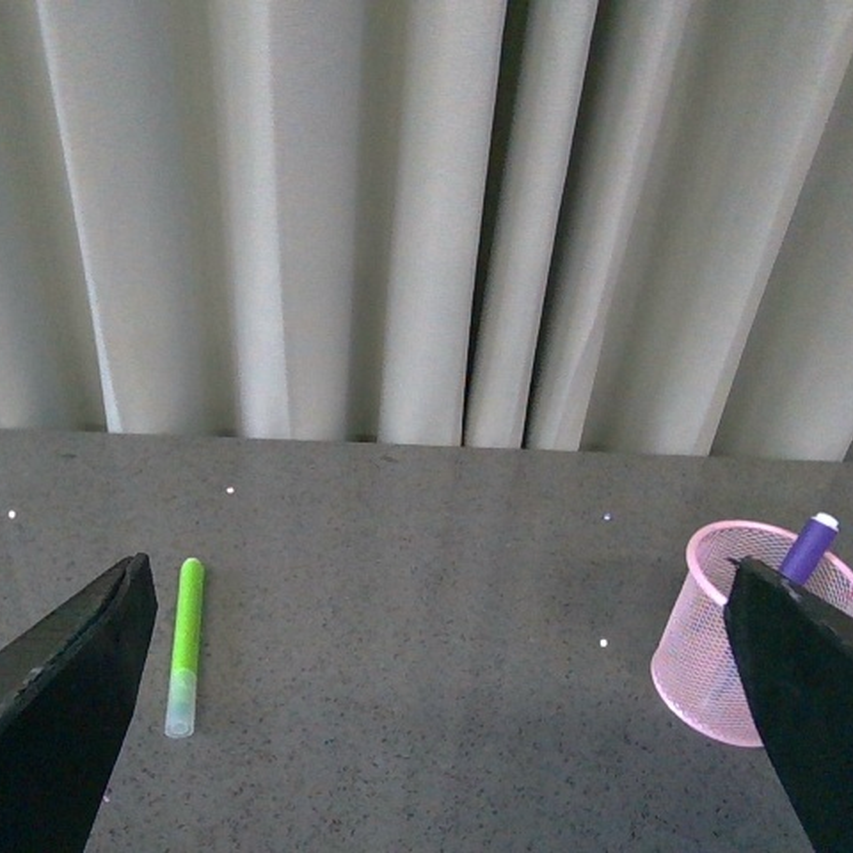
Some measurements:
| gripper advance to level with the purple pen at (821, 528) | 9.2 in |
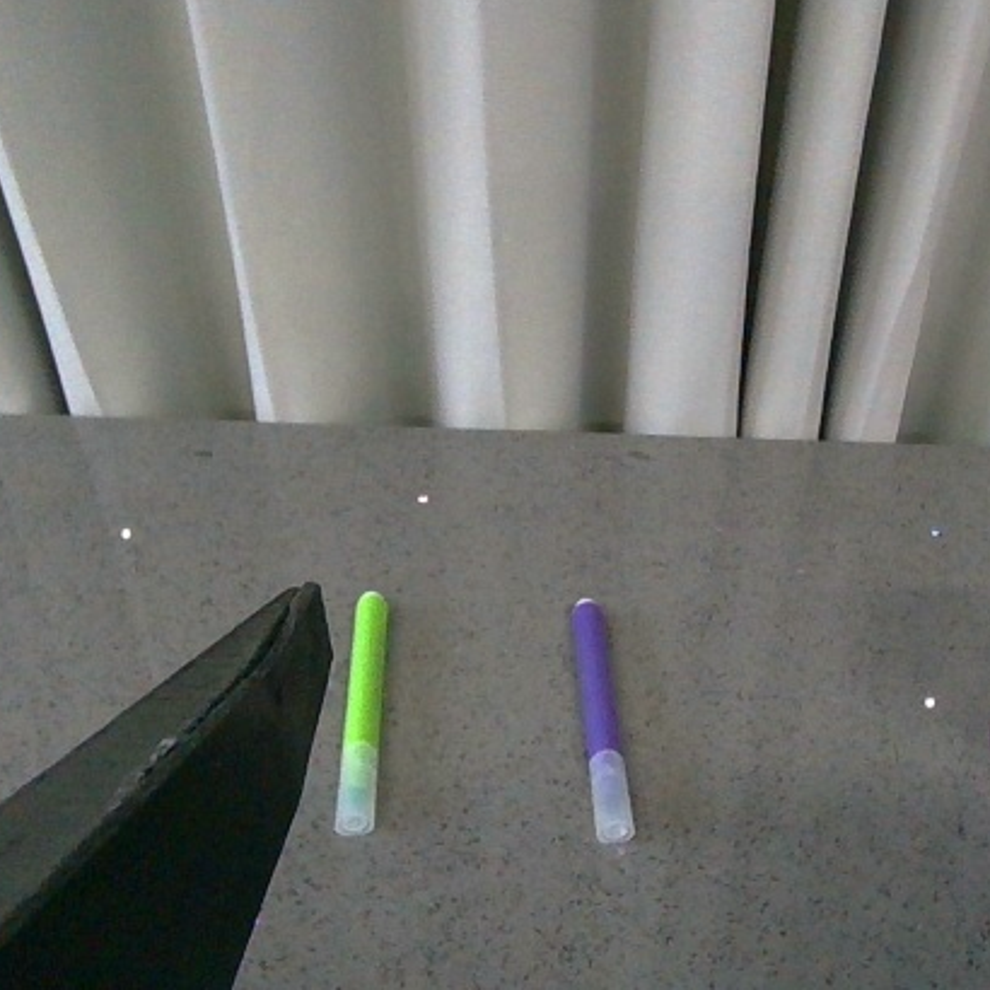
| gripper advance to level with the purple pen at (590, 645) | 11.0 in |
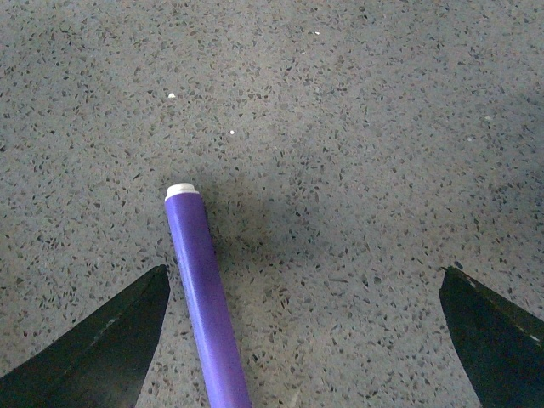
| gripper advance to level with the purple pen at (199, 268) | 1.2 in |
